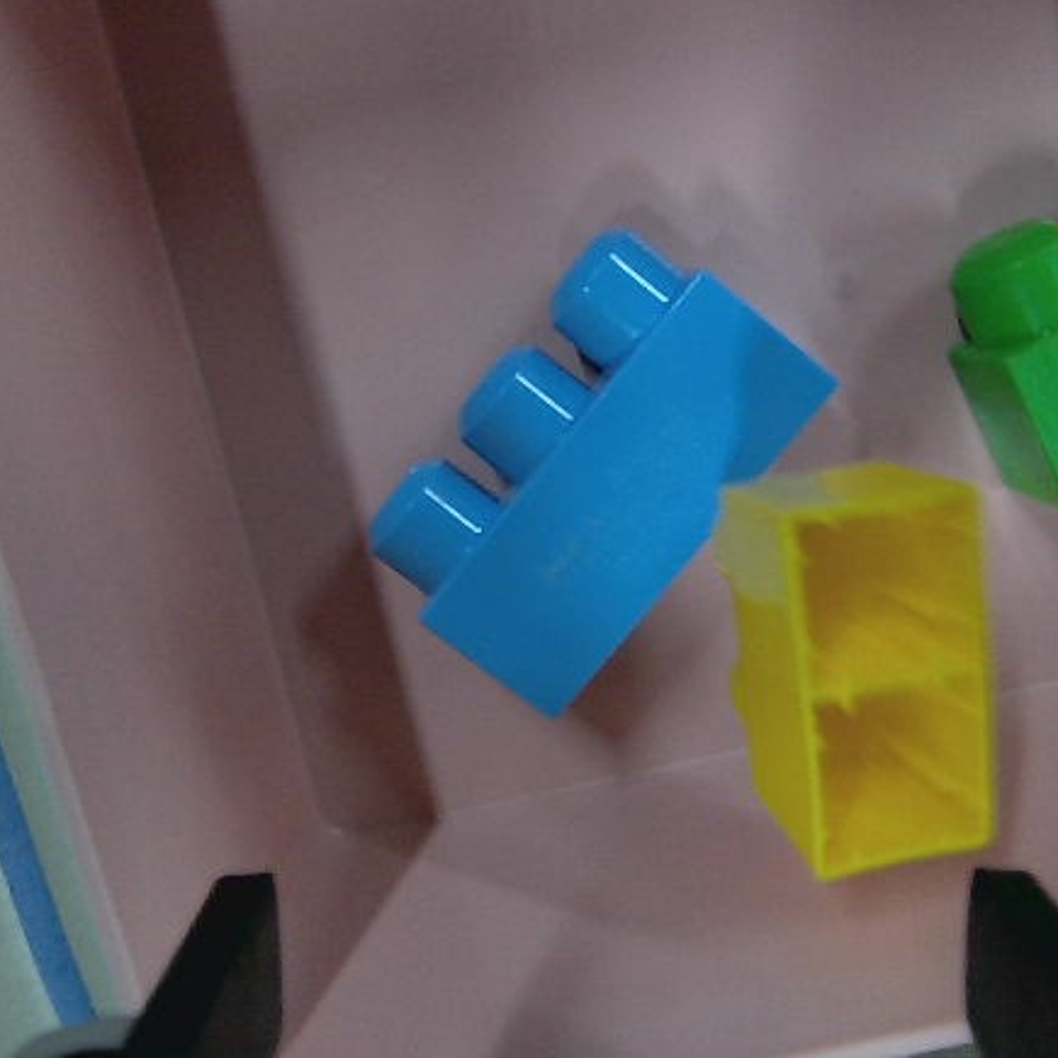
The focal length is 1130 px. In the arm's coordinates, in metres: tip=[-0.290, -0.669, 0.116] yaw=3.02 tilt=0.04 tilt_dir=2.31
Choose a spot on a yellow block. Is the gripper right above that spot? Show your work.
Yellow block: at (852, 565)
Going straight down, the gripper lands at: (588, 687)
Gap right in the image ≈ 0.052 m
Gap up in the image ≈ 0.029 m
Image right, in the arm's axes = (cos(yaw), sin(yaw)) = (cos(3.02), sin(3.02)) = (-0.993, 0.121)
Image up, in the arm's axes = (-sin(yaw), cos(yaw)) = (-0.121, -0.993)
Move = gap right × image right + gap up × image up = 0.052 × (-0.993, 0.121) + 0.029 × (-0.121, -0.993) = (-0.055, -0.023) m
Target = tip + move = (-0.290, -0.669) + (-0.055, -0.023) = (-0.345, -0.692) m
Distance to move = √((-0.055)² + (-0.023)²) = 0.060 m
Lined up (within 0.02 m)? 0.060 ≥ 0.02, so no
